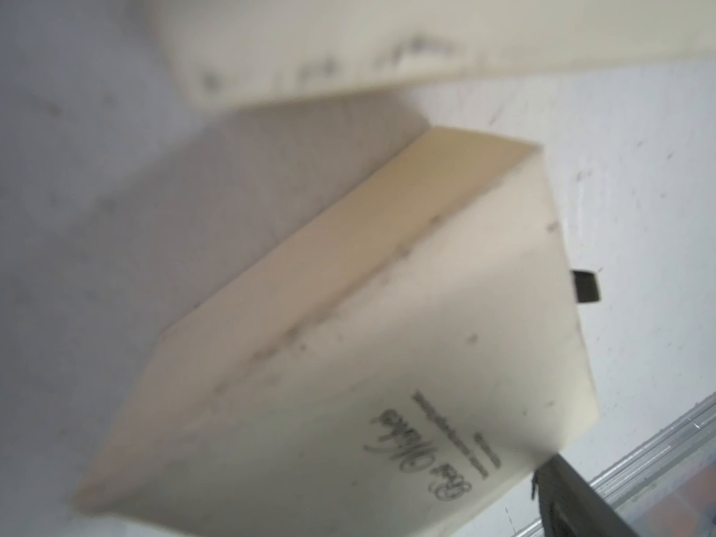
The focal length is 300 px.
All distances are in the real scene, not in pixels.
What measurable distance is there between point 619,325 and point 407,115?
0.435 ft

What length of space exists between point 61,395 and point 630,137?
0.161 metres

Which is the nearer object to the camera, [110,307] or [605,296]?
[110,307]

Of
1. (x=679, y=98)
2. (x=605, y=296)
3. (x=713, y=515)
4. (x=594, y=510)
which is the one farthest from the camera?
(x=713, y=515)

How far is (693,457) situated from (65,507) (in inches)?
15.46

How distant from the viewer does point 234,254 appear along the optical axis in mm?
71

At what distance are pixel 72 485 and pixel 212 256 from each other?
0.072 m

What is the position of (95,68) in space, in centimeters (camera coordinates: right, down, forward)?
(-4.0, -2.9, 5.4)

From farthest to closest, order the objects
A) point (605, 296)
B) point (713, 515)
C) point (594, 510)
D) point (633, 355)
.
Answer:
point (713, 515)
point (633, 355)
point (605, 296)
point (594, 510)

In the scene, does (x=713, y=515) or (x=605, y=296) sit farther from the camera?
(x=713, y=515)

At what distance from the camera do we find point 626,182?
8.8cm

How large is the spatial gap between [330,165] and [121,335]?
0.192 ft

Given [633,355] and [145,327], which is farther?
[633,355]

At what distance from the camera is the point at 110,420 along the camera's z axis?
0.081m

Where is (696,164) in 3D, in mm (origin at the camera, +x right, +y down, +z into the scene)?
(120, -35, 93)

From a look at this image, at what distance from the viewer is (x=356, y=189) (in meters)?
0.069

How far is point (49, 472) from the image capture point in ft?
0.275

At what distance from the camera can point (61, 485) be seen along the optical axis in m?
0.086

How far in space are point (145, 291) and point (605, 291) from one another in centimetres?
14.8

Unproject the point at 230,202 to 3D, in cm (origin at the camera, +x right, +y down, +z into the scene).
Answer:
(-2.6, -1.2, 6.6)

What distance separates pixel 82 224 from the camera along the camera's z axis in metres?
0.062

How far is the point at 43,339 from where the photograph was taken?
2.74 inches

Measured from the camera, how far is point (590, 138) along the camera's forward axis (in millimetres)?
78
